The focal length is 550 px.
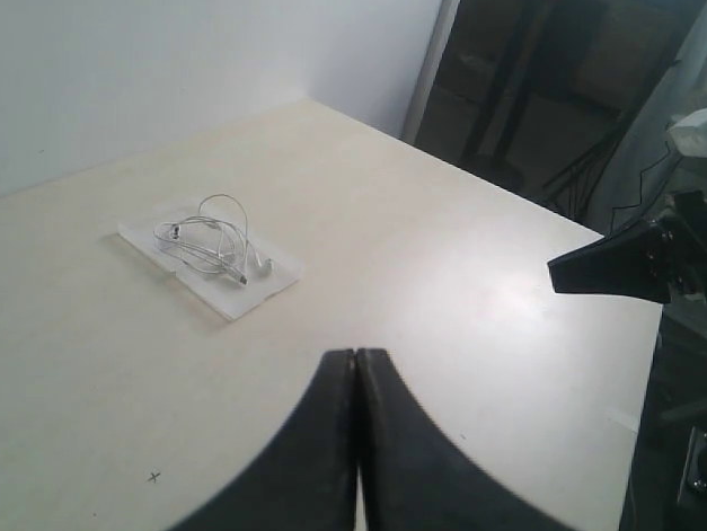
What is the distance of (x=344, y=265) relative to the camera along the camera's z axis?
0.672 m

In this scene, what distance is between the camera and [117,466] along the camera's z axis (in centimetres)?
42.0

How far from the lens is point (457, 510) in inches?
2.51

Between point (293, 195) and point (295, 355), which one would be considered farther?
point (293, 195)

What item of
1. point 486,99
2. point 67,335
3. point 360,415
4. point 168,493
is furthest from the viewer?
point 486,99

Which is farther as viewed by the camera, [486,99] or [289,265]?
[486,99]

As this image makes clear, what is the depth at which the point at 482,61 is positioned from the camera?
10.305 feet

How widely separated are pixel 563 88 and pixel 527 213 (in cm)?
262.7

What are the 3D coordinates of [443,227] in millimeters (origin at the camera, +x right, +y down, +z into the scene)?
(130, -55, 799)

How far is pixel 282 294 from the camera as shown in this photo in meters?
0.606

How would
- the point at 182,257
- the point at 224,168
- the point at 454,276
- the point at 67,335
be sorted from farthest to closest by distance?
the point at 224,168
the point at 454,276
the point at 182,257
the point at 67,335

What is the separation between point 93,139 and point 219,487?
0.476 meters

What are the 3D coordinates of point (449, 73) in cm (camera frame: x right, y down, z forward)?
(57.1, -114.3, 327.9)

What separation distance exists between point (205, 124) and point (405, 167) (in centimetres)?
33.0

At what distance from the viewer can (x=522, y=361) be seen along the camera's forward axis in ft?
2.006

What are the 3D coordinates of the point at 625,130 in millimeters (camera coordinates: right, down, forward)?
(1091, -544, 2237)

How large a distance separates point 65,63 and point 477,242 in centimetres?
55.8

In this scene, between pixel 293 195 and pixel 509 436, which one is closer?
pixel 509 436

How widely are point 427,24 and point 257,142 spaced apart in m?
0.734

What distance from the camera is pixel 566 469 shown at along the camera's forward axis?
51.1cm

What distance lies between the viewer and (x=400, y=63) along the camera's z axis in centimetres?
136.0

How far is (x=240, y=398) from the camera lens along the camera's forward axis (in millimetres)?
490

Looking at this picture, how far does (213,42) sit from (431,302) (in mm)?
478
